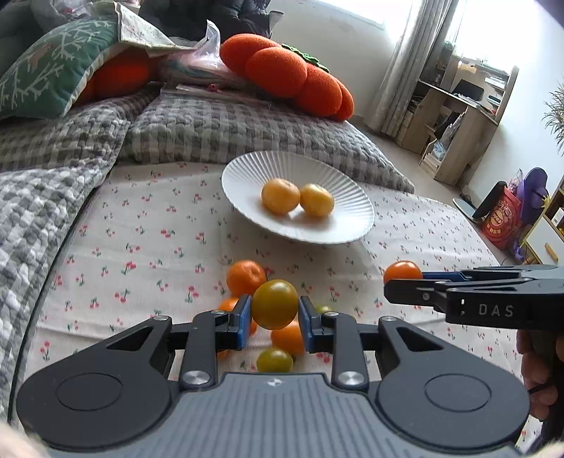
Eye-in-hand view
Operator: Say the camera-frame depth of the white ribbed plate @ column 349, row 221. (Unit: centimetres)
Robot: Around 34.3 centimetres.
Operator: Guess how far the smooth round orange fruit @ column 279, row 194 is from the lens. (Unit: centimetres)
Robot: Around 33.0 centimetres.
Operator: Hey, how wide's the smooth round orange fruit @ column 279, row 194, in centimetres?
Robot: Around 5.0 centimetres.
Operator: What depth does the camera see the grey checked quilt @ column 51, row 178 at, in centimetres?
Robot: Around 23.7 centimetres.
